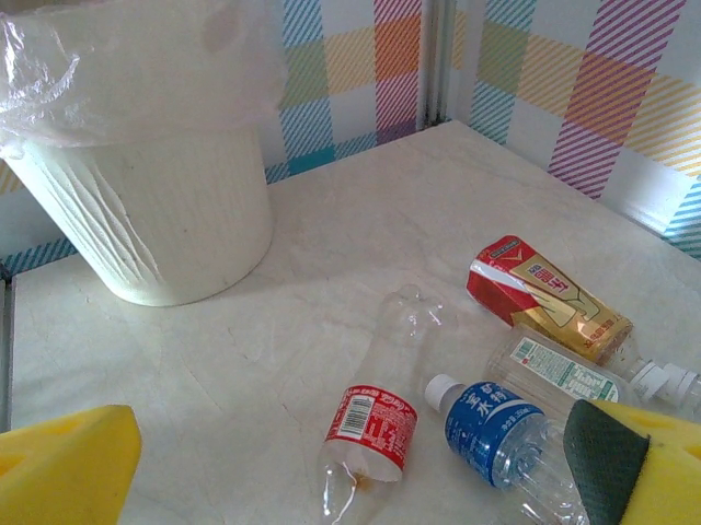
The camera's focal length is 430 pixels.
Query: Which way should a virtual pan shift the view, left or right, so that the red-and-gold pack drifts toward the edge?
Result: Left.
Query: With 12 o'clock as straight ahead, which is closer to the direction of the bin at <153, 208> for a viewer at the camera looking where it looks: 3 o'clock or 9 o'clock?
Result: 9 o'clock.
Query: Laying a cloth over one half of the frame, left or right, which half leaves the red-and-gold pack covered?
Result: Right.
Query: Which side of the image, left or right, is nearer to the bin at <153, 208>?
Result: Left.
